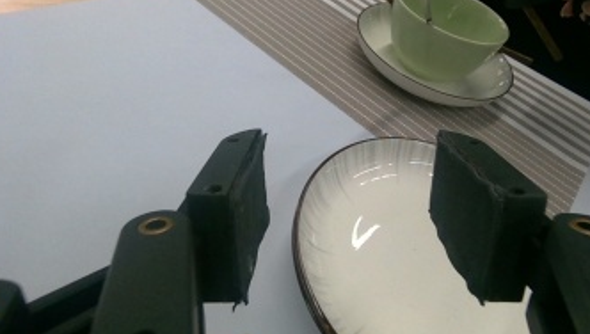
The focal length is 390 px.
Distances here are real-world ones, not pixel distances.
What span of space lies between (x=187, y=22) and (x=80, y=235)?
249 mm

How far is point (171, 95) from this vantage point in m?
0.317

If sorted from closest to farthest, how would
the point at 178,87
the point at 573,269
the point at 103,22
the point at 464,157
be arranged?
the point at 573,269
the point at 464,157
the point at 178,87
the point at 103,22

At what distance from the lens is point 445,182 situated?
0.097 m

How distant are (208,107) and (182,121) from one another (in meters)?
0.027

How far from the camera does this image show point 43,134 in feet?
0.873

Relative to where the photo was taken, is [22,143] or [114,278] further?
[22,143]

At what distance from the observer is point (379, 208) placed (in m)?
0.262

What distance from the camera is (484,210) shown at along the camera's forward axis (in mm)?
78

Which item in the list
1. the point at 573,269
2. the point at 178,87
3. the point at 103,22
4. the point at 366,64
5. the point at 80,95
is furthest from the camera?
the point at 366,64

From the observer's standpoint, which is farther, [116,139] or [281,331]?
[116,139]

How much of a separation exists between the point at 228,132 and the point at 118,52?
0.422ft

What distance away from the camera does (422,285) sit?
233mm

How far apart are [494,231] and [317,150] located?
23.5 centimetres

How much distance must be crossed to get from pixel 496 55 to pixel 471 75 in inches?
1.60

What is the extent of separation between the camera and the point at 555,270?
0.064 m

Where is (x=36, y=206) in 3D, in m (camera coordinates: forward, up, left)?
(0.231, -0.023, 0.148)

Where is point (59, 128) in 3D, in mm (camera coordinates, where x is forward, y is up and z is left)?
(272, 26, 159)

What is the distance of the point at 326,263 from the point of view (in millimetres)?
221

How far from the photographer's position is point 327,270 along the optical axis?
8.60 inches

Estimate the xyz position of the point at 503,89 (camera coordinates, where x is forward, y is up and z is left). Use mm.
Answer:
(379, 80, -215)

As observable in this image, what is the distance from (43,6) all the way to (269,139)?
0.246 meters

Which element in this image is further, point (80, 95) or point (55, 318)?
point (80, 95)
